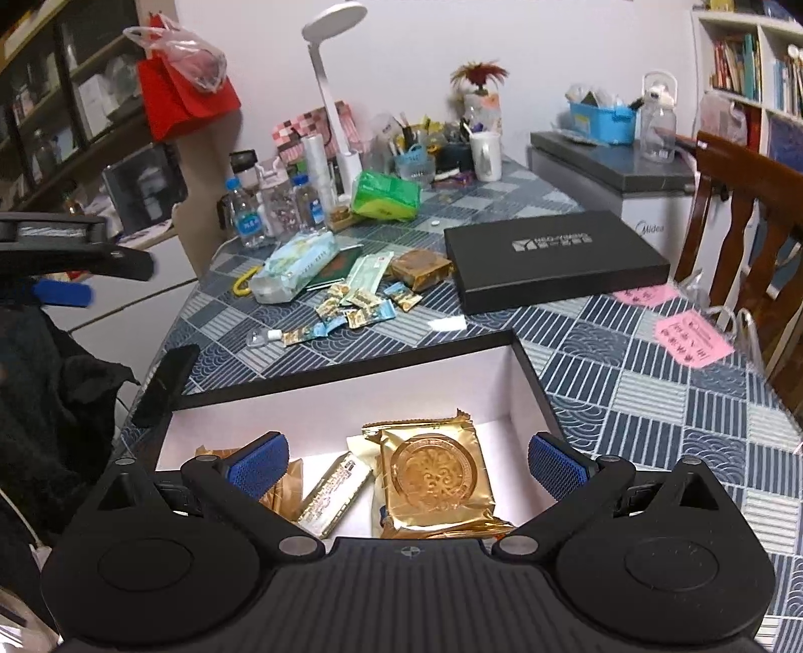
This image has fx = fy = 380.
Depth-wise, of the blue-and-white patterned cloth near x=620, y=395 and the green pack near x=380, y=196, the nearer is the blue-and-white patterned cloth.
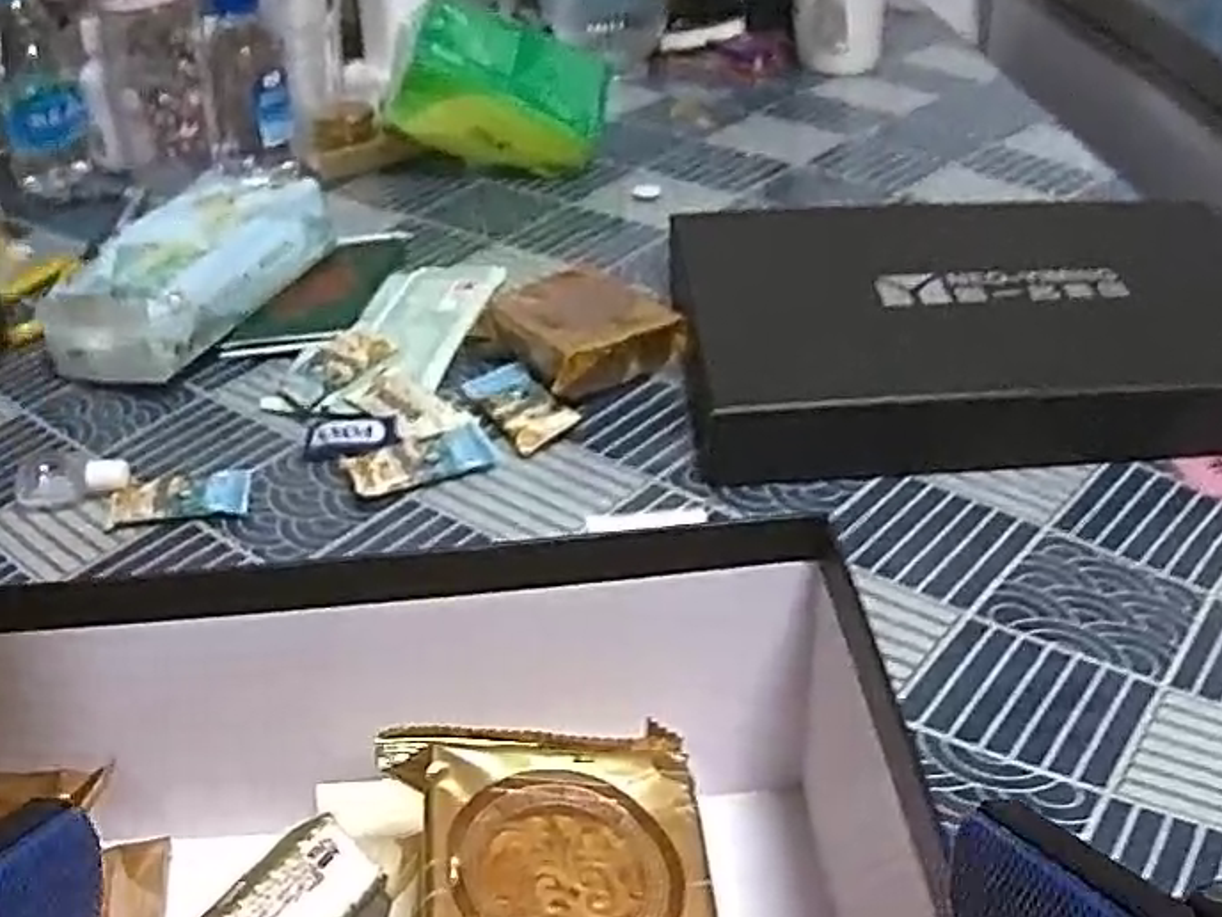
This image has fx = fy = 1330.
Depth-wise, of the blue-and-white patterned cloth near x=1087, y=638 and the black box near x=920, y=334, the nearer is the blue-and-white patterned cloth.
